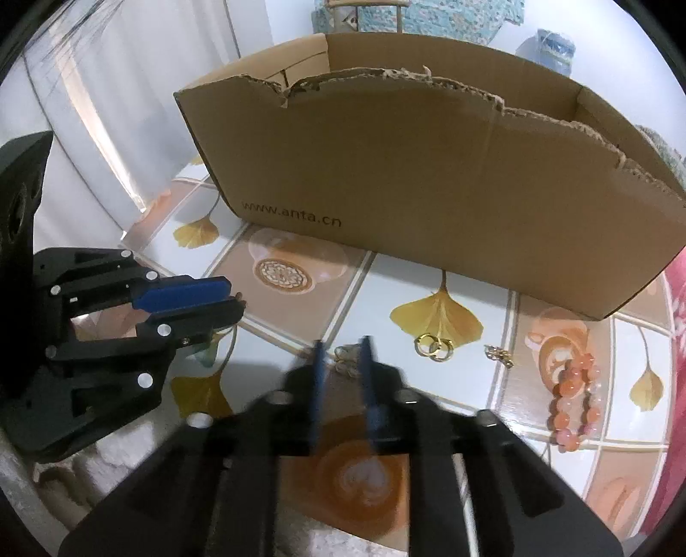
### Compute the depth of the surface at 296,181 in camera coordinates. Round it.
approx. 5 inches

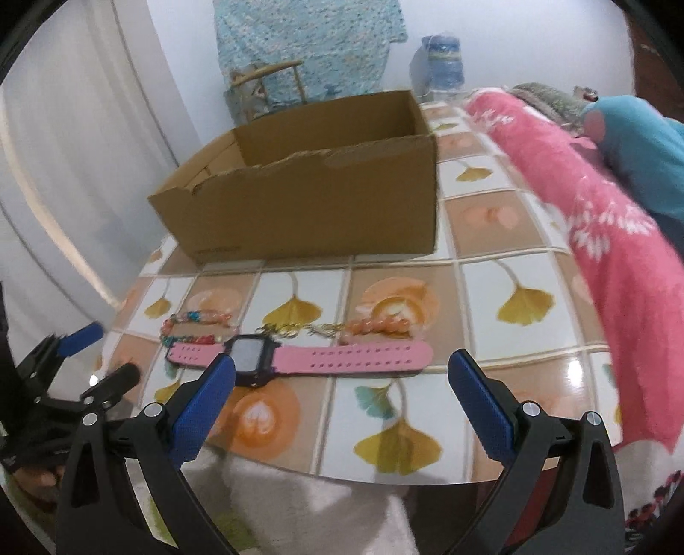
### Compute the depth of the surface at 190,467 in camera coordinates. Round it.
approx. 6 inches

